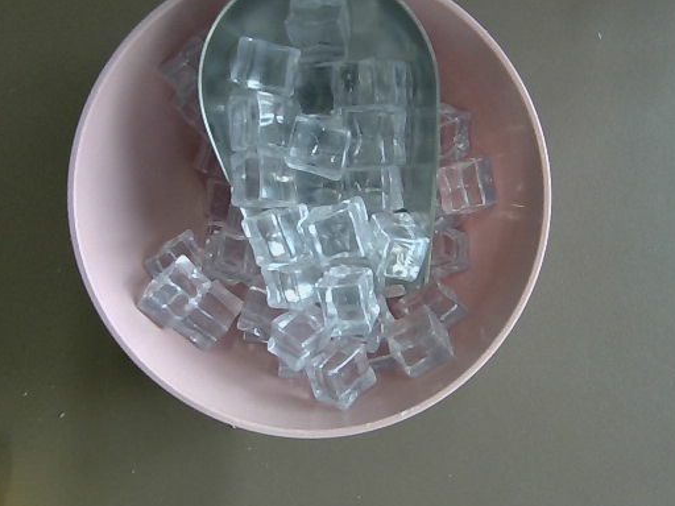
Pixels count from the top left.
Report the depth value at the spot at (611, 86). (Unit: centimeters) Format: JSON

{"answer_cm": 34.5}

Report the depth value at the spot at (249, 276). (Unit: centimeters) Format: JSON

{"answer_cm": 29.1}

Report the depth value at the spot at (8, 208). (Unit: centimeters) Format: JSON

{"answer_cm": 34.3}

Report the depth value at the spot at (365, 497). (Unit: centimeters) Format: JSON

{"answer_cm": 35.5}

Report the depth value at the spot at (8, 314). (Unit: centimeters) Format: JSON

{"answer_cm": 34.6}

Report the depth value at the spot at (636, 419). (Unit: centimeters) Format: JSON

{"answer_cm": 35.6}

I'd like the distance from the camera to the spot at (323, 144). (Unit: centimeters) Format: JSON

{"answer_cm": 25.2}

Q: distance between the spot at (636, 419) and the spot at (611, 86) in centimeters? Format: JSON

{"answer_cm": 19.2}

